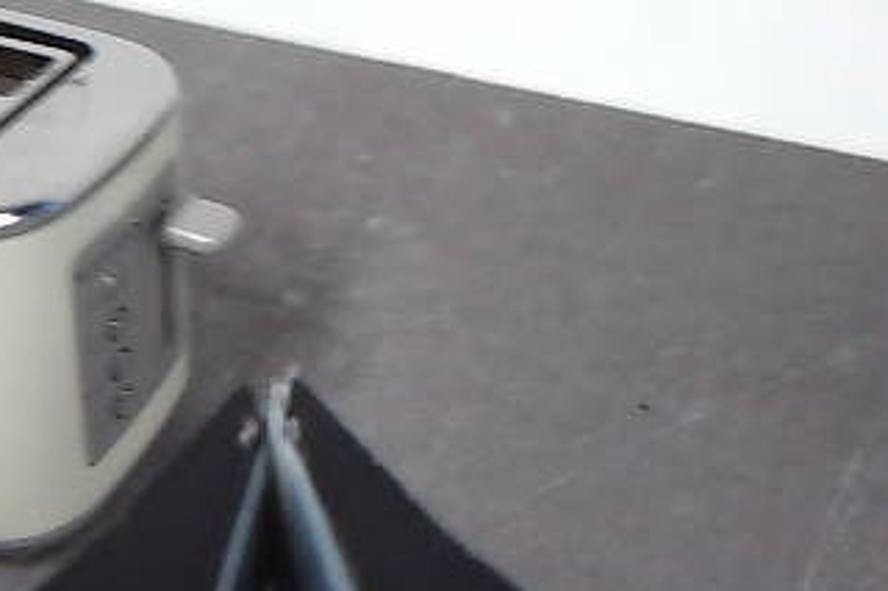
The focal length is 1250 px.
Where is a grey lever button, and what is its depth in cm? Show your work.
Position in the image: (203, 226)
Opposite edges: (166, 218), (234, 233)
Size in pixels = √((234 − 166)² + (233 − 218)²) = 70 px
Actual size ≈ 2.8 cm
Distance from the camera = focal length × actual size / size in pixels = 1250 × 2.8 / 70 = 50.0 cm
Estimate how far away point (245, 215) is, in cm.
73.3
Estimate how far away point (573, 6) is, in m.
0.816
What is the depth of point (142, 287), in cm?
50.5
